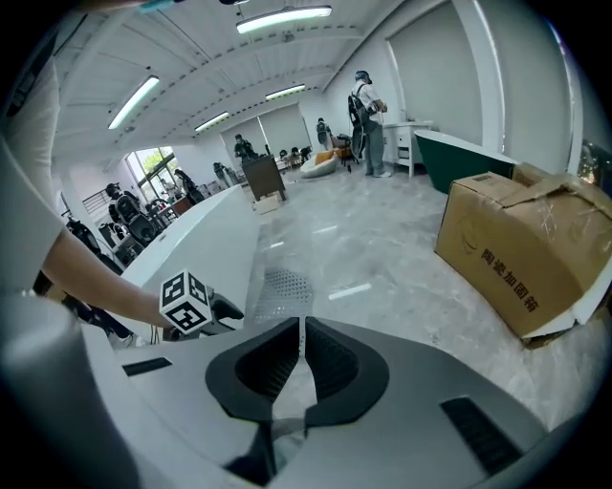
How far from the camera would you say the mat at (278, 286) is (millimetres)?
952 mm
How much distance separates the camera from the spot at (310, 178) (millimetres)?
3146 mm
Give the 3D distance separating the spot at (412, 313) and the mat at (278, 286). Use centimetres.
79.8 cm
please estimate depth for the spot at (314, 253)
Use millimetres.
1115 mm
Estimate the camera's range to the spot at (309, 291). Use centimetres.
84.9 cm
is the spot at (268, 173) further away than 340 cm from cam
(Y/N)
N
